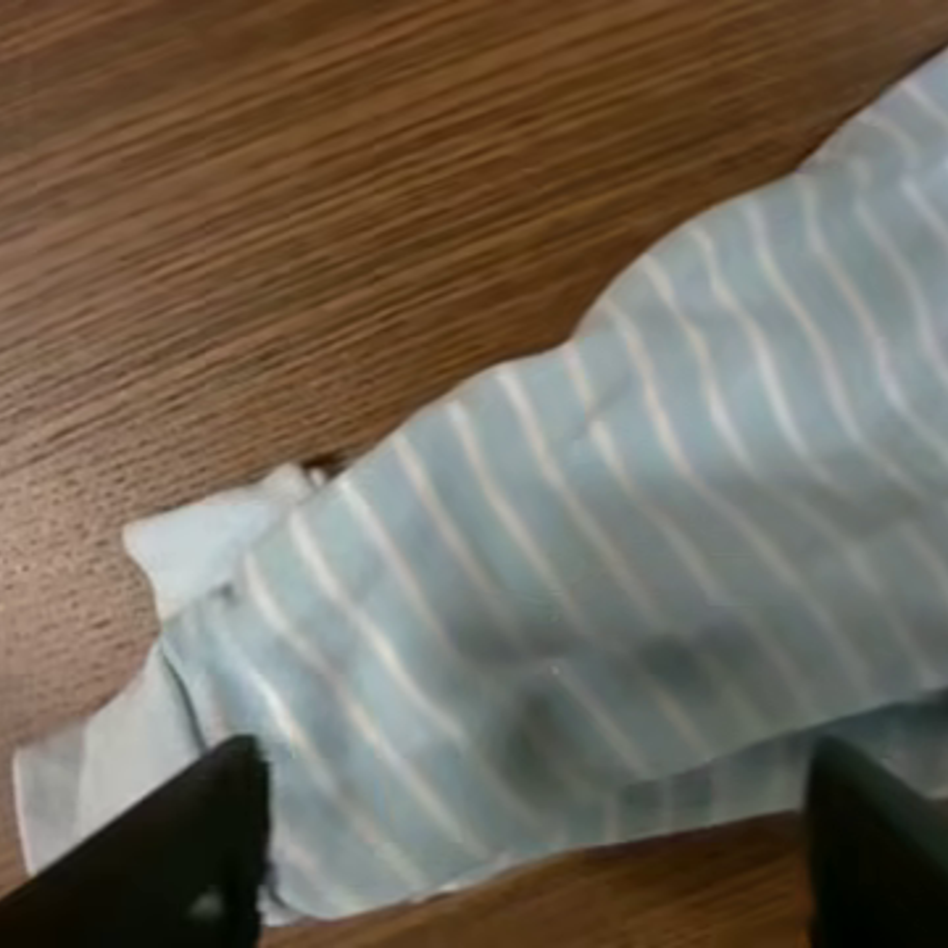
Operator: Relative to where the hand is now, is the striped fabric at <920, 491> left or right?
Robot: right
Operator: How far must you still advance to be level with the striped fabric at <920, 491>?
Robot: about 2.4 in
